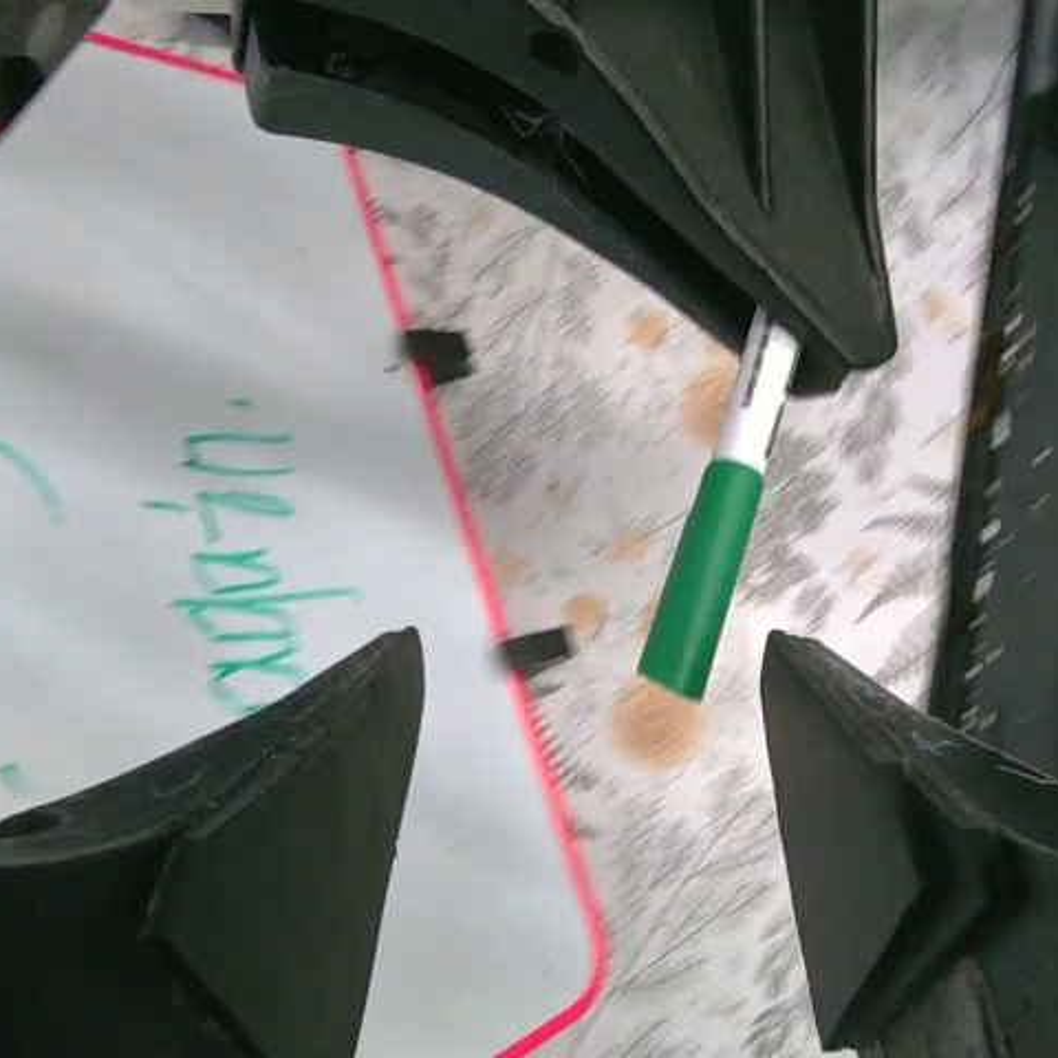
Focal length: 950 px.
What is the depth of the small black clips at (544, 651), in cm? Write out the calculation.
True size ≈ 3.1 cm
Opposite edges: (501, 662), (572, 645)
Apparent size = √((572 − 501)² + (662 − 645)²) = 73 px
Distance from the camera = focal length × true size / apparent size = 950 × 3.1 / 73 = 40.3 cm
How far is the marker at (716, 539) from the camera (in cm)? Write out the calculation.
True size ≈ 6.8 cm
Opposite edges: (668, 690), (784, 333)
Apparent size = √((784 − 668)² + (690 − 333)²) = 375 px
Distance from the camera = focal length × true size / apparent size = 950 × 6.8 / 375 = 17.2 cm
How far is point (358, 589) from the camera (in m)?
0.362
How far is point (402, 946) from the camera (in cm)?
32.4
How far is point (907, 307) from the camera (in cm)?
44.9
